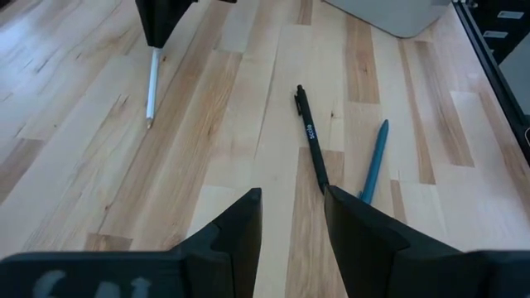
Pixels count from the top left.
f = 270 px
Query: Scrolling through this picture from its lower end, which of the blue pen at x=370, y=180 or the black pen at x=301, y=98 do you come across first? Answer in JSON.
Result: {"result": "the blue pen"}
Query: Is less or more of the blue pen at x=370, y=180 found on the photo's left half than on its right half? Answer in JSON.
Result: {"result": "less"}
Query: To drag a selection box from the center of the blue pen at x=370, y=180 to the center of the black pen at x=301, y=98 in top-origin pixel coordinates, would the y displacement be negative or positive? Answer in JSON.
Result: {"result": "negative"}
